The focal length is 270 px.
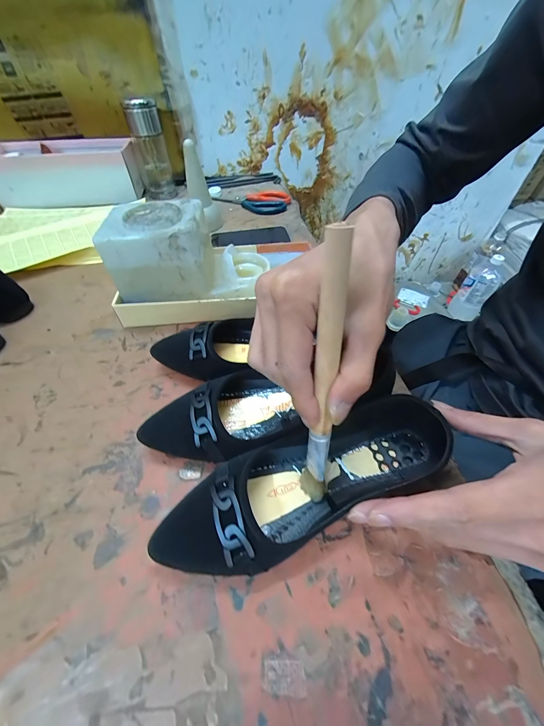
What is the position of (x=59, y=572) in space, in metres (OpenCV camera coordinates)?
(-0.159, 0.157, 0.206)

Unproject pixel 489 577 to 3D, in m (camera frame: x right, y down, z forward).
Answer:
(0.157, 0.154, 0.198)

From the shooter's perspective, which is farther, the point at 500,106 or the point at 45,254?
the point at 45,254

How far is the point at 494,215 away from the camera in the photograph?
0.966 meters

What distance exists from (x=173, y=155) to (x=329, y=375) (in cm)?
74.8

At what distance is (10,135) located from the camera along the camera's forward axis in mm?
595

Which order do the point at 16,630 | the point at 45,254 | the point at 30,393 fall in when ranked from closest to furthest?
the point at 16,630 → the point at 30,393 → the point at 45,254

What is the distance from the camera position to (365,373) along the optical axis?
16.5cm

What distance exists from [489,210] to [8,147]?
1.362 metres

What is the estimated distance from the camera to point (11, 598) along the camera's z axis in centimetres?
19.7

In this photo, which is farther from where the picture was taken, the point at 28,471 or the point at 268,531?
the point at 28,471

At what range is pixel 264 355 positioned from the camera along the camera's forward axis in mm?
188

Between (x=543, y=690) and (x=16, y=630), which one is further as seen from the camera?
(x=16, y=630)

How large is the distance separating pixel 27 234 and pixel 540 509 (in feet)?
2.426

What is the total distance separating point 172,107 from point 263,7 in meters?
0.248

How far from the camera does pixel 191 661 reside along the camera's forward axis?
0.176 metres

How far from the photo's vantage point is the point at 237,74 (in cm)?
59.3

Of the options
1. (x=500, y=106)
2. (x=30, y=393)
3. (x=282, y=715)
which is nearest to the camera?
(x=282, y=715)

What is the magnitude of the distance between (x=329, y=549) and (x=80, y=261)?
57.2 cm

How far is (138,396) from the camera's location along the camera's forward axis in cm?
30.7

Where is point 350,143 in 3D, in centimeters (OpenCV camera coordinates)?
(20.7, -57.5, 72.2)

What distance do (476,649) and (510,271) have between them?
96.4cm

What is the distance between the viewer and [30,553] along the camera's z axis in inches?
8.44
